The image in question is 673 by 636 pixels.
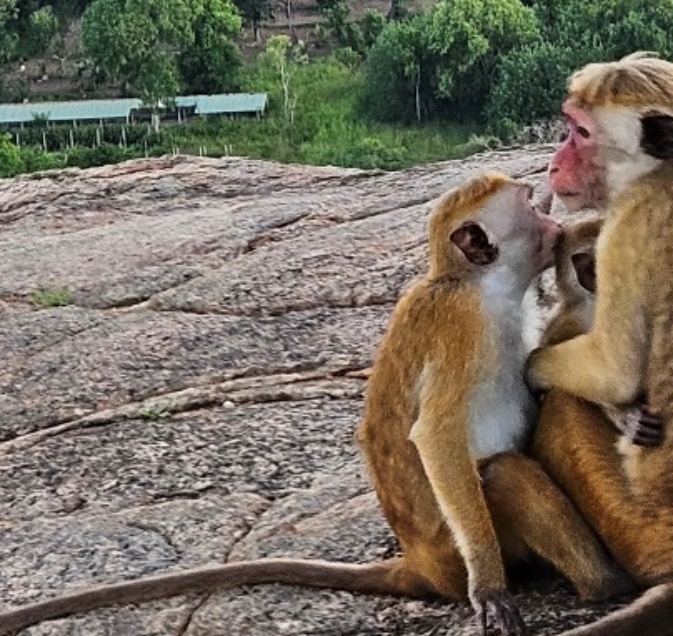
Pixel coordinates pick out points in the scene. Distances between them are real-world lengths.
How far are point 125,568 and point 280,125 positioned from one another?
26631mm

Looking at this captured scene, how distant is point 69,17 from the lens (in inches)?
1434

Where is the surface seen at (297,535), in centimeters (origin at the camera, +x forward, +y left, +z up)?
(357, 9, -52)

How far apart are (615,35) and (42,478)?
84.7ft

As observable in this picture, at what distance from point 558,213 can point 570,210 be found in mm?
178

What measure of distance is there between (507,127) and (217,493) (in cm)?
2405

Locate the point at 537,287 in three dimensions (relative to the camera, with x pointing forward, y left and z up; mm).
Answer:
(2970, -397, 61)

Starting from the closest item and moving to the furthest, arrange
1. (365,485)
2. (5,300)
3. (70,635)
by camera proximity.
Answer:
1. (70,635)
2. (365,485)
3. (5,300)

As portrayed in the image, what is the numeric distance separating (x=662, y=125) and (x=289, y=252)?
11.3 ft

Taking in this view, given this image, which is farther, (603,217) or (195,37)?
(195,37)

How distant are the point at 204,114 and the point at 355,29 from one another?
15.2 ft

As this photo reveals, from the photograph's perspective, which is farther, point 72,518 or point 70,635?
point 72,518

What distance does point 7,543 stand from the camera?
12.6 feet

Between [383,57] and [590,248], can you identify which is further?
[383,57]

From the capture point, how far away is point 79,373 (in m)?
5.10

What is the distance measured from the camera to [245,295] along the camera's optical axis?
559 centimetres

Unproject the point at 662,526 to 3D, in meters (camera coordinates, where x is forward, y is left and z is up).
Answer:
(2.66, -0.58, -0.37)

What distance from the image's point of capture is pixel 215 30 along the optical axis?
1266 inches

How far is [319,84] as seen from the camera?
31369 mm

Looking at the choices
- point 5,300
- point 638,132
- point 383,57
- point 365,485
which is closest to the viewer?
point 638,132

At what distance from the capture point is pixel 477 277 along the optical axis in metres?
2.88

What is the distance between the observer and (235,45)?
3299cm

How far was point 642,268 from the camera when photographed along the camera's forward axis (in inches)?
107
